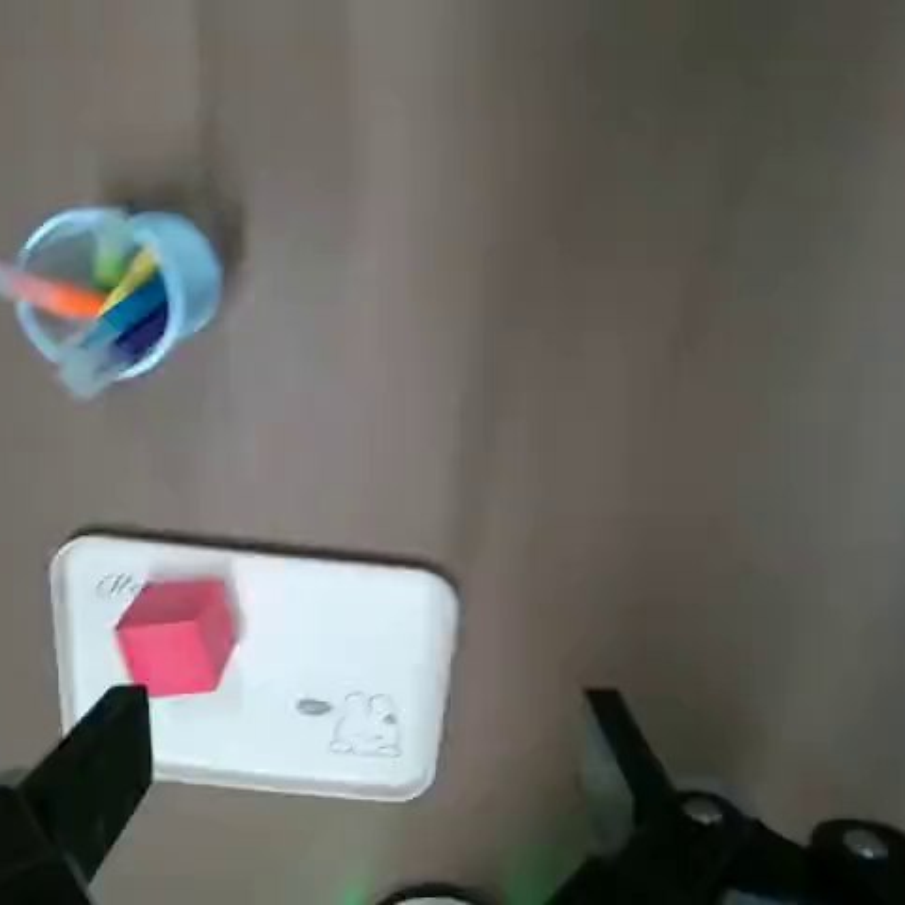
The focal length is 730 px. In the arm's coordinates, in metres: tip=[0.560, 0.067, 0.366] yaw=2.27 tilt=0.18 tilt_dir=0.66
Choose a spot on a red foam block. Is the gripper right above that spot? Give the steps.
Red foam block: pixel (174, 636)
Spot straight below the gripper: (408, 377)
Gap right in the picture ≈ -0.162 m
Gap up in the picture ≈ -0.169 m
Picture right, in the arm's axes = (cos(yaw), sin(yaw)) = (cos(2.27), sin(2.27)) = (-0.644, 0.765)
Picture up, in the arm's axes = (-sin(yaw), cos(yaw)) = (-0.765, -0.644)
Move = gap right × picture right + gap up × picture up = -0.162 × (-0.644, 0.765) + (-0.169) × (-0.765, -0.644) = (0.234, -0.015) m
Target = tip + move = (0.560, 0.067) + (0.234, -0.015) = (0.794, 0.052) m
Distance to move = √(0.234² + (-0.015)²) = 0.234 m
Lined up (within 0.02 m)? 0.234 ≥ 0.02, so no
